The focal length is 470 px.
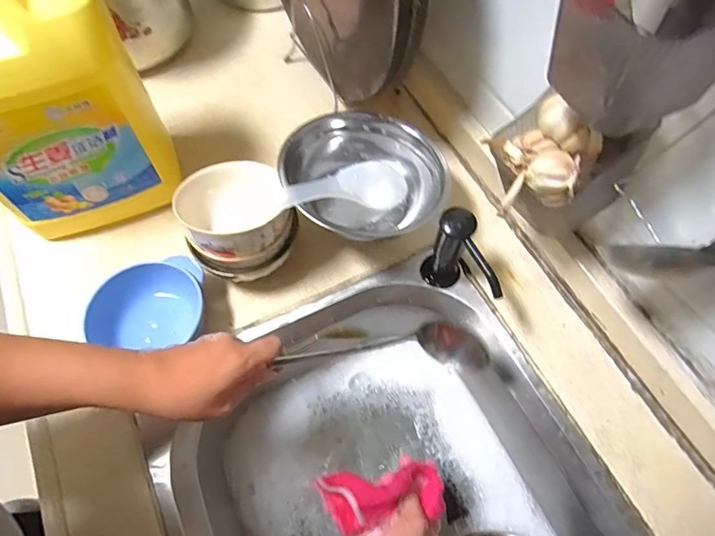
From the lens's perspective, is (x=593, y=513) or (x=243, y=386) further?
(x=593, y=513)

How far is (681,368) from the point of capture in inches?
18.14

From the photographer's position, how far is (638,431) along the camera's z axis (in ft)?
1.58

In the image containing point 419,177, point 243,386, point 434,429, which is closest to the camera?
point 243,386

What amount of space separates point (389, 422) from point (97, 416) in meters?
0.34

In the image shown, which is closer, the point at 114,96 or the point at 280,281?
the point at 114,96

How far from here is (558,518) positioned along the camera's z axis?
54.6cm

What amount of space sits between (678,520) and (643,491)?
3.7 centimetres

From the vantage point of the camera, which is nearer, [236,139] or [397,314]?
[397,314]

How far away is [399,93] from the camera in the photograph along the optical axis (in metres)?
0.69

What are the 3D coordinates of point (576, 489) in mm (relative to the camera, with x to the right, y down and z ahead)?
(216, 218, 466)

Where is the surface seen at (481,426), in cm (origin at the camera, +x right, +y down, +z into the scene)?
(15.9, 20.3, 60.4)

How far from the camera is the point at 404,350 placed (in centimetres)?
63.5

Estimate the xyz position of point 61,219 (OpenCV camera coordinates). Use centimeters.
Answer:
(-34.4, -5.7, 54.9)

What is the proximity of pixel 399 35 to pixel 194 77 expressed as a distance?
399mm

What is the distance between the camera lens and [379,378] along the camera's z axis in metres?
0.63

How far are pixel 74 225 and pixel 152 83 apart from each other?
0.26m

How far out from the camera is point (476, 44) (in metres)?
0.56

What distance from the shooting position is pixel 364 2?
1.567 feet

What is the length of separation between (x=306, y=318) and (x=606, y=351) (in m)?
0.33

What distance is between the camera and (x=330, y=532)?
553 millimetres

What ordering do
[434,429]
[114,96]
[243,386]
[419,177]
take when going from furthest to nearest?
1. [434,429]
2. [419,177]
3. [114,96]
4. [243,386]

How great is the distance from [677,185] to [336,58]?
40.4 centimetres
